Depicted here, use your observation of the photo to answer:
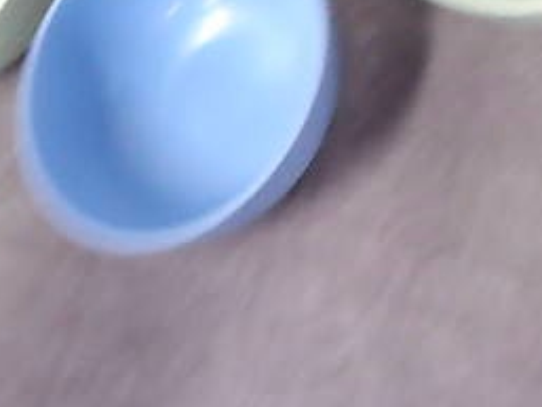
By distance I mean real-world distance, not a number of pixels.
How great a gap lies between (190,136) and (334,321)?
106mm

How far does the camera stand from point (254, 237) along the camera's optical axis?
387 millimetres

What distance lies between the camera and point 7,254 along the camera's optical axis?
445 mm

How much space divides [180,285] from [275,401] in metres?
0.065

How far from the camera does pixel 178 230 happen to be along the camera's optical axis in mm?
341

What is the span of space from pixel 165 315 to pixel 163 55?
11.4 centimetres

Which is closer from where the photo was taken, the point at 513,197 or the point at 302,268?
the point at 513,197

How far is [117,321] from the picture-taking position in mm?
407

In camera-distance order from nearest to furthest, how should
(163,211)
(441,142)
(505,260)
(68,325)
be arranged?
(505,260), (441,142), (163,211), (68,325)

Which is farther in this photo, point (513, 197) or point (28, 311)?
point (28, 311)

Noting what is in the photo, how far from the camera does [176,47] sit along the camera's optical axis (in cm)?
42.0

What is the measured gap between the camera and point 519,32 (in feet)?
1.164

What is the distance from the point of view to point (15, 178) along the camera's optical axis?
455 mm

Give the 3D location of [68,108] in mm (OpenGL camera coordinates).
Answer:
(-87, 41, -406)

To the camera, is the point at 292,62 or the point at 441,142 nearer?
the point at 441,142

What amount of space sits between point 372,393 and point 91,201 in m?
0.131

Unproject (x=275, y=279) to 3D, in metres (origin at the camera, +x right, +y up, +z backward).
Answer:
(0.002, -0.030, -0.378)

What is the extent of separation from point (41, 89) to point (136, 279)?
0.090 m

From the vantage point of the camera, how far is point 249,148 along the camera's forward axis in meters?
0.393

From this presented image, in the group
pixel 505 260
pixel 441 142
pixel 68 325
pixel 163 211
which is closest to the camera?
pixel 505 260

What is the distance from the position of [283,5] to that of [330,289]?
118mm

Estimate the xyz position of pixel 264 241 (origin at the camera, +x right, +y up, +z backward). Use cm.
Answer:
(-0.3, -1.5, -38.4)

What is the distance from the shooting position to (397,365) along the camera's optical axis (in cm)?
34.6
